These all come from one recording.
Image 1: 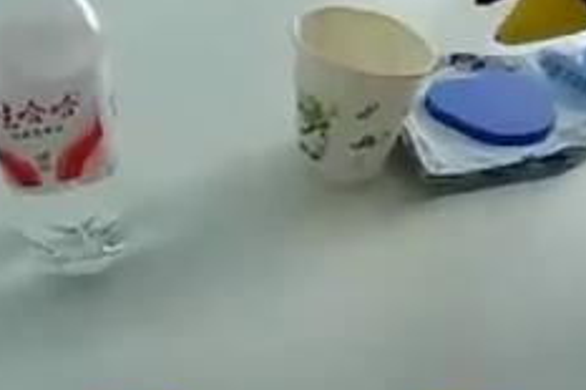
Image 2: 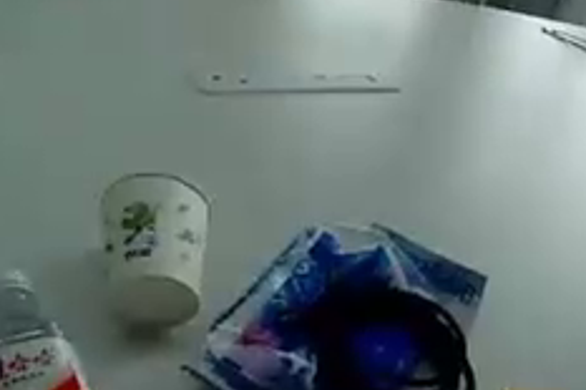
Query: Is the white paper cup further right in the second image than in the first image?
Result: no
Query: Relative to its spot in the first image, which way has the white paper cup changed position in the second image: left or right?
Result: left
